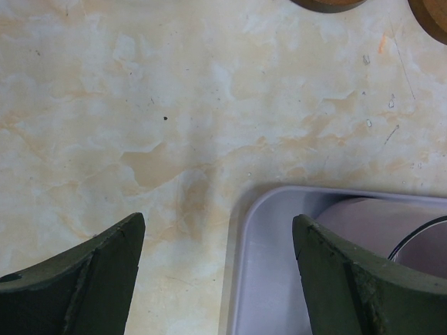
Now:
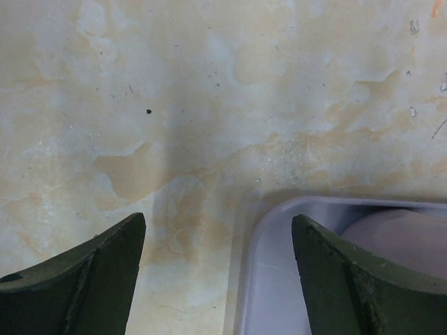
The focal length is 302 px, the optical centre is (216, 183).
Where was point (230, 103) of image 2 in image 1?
[227, 113]
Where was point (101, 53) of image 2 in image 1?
[130, 73]
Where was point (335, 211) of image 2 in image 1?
[311, 200]
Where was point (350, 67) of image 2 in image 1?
[319, 88]
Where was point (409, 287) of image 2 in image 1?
on the gripper
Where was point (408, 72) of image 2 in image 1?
[364, 93]
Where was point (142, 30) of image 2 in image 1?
[162, 57]
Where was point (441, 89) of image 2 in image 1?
[389, 106]
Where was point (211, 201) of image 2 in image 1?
[212, 190]
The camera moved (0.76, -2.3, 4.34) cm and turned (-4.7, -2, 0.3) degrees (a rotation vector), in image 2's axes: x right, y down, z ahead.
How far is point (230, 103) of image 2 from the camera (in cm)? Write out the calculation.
Same point in image 1: (227, 113)
Lens distortion: small
Without the rotation = (227, 113) rotated by (4.7, 2, -0.3) degrees = (238, 86)
Disparity in y = 86 - 103 = -17 px
Pixels from centre = 86 - 183 = -97 px
Depth = (focal length * move down - pixels from centre * move ahead) / disparity = (302 * (-2.3) - (-97) * 4.34) / (-17) = (-694.6 - (-420.98)) / (-17) = -273.62 / (-17) = 16.1 cm
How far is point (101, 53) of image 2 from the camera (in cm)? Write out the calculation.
Same point in image 1: (130, 73)
Lens distortion: small
Without the rotation = (130, 73) rotated by (4.7, 2, -0.3) degrees = (138, 46)
Disparity in x = 138 - 101 = 37 px
Pixels from centre = 138 - 216 = -78 px
Depth = (focal length * move right - pixels from centre * move ahead) / disparity = (302 * 0.76 - (-78) * 4.34) / 37 = (229.52 - (-338.52)) / 37 = 568.04 / 37 = 15.4 cm
